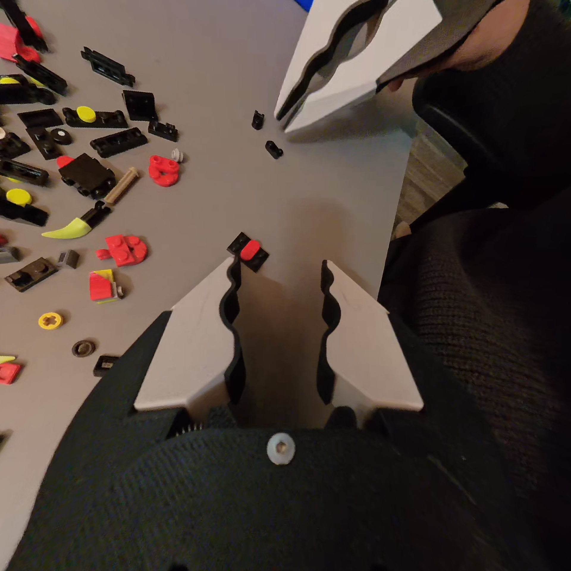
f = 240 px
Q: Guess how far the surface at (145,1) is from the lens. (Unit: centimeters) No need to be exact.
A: approximately 17 centimeters
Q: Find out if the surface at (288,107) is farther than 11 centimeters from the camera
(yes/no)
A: yes
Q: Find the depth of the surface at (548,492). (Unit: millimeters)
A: approximately 112 millimeters
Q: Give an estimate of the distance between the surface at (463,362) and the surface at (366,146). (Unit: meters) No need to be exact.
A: approximately 0.22 meters
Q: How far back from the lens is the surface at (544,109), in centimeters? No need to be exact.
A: approximately 21 centimeters
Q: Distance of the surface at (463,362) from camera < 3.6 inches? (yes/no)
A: no
